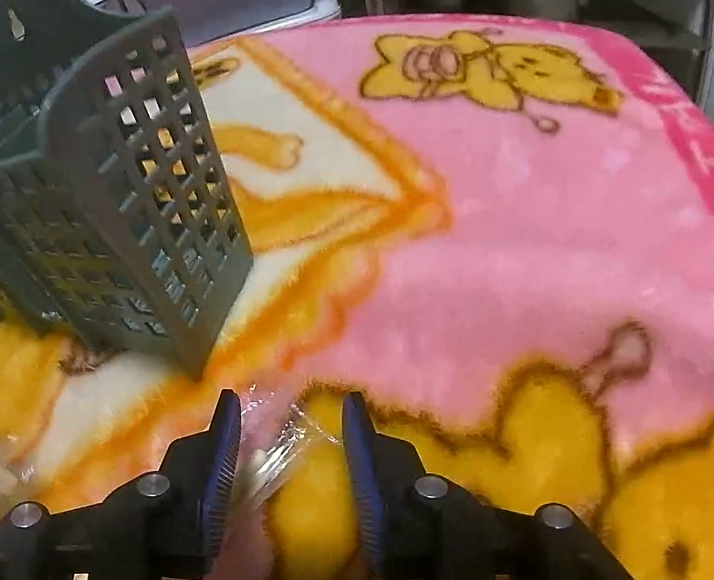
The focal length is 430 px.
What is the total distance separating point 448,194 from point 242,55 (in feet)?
1.078

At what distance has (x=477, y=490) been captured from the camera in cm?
11.9

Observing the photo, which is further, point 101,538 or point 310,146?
point 310,146

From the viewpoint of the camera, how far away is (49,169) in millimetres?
83

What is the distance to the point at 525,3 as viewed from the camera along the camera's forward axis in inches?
27.22

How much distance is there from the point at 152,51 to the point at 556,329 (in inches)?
6.71

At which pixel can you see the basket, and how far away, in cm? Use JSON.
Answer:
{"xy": [100, 190], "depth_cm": 9.8}

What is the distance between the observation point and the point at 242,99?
31.9cm

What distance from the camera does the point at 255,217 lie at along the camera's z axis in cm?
21.4

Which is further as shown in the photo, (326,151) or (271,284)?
(326,151)

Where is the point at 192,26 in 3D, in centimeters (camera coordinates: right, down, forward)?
(-26.0, -45.2, 58.3)

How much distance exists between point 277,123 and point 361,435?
237 mm

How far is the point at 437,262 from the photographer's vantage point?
177 millimetres

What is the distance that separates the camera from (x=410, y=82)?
11.64 inches

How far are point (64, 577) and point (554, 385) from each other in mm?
152

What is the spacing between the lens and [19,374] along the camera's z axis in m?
0.167

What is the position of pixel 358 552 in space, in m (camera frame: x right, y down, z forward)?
(0.003, 0.078, 0.111)

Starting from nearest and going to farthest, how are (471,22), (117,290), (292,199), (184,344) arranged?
(117,290), (184,344), (292,199), (471,22)
